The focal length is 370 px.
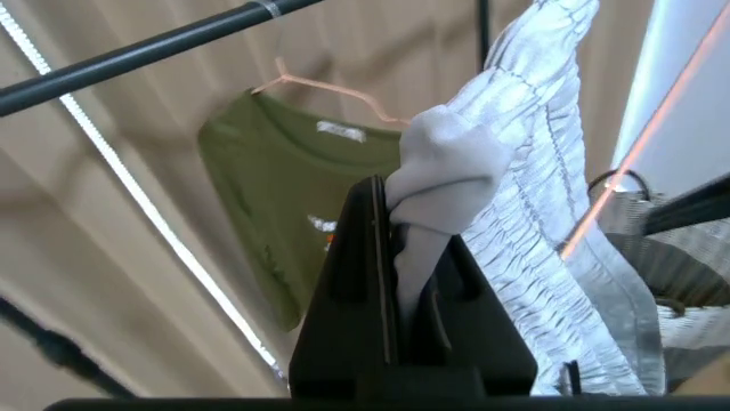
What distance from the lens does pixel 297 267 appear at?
28.96 inches

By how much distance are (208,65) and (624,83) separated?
112.4 centimetres

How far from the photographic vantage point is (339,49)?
1.969 feet

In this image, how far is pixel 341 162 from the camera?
19.76 inches

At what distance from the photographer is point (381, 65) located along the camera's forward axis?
25.57 inches

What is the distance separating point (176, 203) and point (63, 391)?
0.45 m

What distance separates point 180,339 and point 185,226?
0.36m

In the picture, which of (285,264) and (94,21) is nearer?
(94,21)

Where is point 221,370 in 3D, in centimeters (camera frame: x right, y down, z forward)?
(-36.8, 43.4, 97.8)

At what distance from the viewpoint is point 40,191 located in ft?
1.74

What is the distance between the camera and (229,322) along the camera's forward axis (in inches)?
32.02

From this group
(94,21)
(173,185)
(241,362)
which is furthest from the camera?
(241,362)

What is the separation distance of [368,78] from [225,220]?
14.58 inches

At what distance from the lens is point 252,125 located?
51.9cm

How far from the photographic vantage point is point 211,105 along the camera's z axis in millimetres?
560

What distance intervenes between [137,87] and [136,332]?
518 mm

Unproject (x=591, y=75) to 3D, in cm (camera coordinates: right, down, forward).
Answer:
(61.5, -34.8, 98.3)

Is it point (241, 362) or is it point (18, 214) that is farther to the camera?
point (241, 362)

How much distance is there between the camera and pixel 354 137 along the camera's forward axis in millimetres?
476

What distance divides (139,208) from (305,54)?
361 mm

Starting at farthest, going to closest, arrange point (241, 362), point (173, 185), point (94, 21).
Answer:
point (241, 362), point (173, 185), point (94, 21)

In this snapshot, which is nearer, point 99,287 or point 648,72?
point 99,287

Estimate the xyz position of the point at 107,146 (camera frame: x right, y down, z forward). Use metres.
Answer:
(-0.358, -0.084, 0.522)
